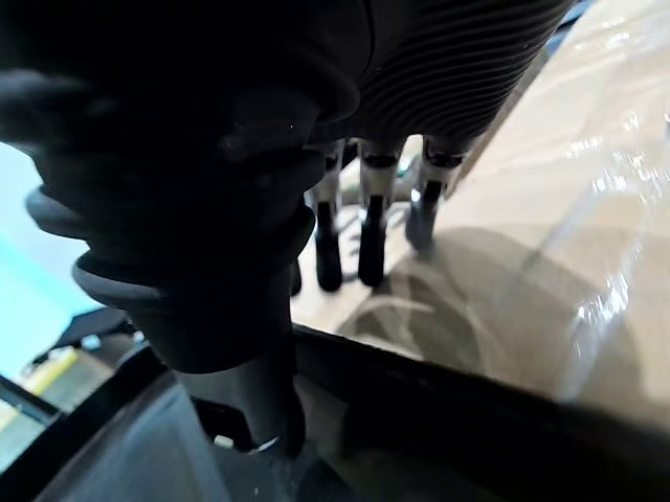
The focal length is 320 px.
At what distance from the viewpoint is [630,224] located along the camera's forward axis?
4.15 inches

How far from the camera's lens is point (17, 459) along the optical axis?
0.211m

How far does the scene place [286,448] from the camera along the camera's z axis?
0.321 feet

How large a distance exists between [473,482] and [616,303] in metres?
0.066

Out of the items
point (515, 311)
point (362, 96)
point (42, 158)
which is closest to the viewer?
point (42, 158)

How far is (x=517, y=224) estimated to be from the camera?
138 mm

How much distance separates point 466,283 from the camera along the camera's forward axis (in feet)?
0.433

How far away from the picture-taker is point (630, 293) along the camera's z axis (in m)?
0.091

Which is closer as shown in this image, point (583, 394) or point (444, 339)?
point (583, 394)

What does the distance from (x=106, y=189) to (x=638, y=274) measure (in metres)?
0.136

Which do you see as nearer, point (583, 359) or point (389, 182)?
point (583, 359)

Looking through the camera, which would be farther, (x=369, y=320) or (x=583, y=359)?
(x=369, y=320)

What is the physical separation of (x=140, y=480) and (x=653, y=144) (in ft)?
0.899

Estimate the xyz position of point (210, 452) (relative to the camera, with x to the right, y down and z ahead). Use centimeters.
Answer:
(-5.3, 8.7, 14.5)

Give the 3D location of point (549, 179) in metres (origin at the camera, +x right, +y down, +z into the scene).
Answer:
(0.104, -0.039, 0.146)

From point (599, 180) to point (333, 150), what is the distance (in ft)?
0.360

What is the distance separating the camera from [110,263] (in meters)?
0.061

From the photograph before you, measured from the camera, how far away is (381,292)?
0.156m

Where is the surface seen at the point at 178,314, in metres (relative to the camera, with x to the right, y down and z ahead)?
(-0.030, 0.010, 0.065)

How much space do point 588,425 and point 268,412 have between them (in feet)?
0.236

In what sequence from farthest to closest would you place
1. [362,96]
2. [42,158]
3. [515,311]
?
[515,311] → [362,96] → [42,158]

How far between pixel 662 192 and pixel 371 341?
11.5 centimetres

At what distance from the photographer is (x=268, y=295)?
2.91 inches
